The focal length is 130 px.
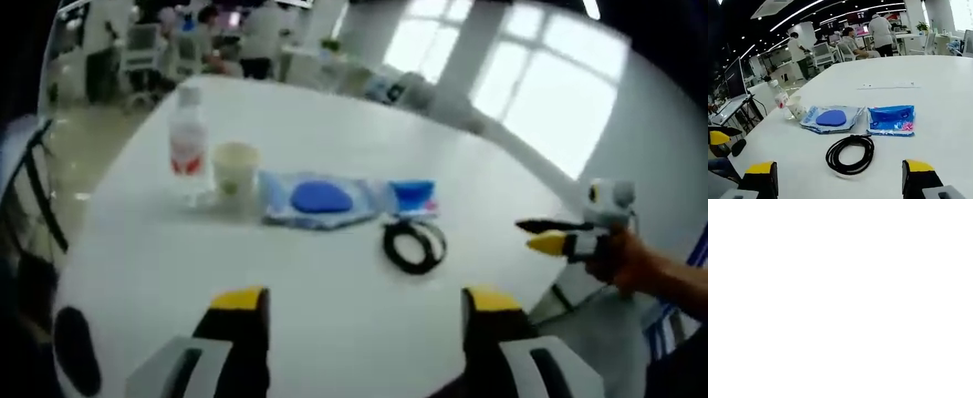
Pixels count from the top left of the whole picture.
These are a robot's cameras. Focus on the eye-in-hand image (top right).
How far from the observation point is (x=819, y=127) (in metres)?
0.400

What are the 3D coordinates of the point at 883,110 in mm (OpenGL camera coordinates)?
(114, -29, -326)

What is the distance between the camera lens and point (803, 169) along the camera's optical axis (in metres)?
0.271

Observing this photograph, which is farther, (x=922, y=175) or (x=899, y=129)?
(x=899, y=129)

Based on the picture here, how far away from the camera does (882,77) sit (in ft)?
2.067

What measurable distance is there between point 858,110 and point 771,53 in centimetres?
580.4

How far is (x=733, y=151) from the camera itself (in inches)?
14.91

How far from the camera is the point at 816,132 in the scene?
38.7cm

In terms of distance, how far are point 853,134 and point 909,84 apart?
339 millimetres

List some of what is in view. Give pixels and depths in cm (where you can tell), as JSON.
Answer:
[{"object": "white counter", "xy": [958, 116]}, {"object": "blue tissue packet", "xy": [891, 119], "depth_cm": 31.9}, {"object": "coiled black cable", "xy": [850, 153]}]

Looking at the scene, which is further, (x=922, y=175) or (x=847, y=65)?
(x=847, y=65)

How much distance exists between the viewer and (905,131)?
28.2 cm

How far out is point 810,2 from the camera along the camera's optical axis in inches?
136.38

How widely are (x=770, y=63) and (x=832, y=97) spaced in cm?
552.5

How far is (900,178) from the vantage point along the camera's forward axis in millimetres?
187

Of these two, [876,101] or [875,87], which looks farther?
[875,87]

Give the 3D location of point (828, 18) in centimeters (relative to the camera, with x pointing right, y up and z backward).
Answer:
(-47.3, 350.8, -469.9)

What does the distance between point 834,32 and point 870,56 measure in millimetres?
1586
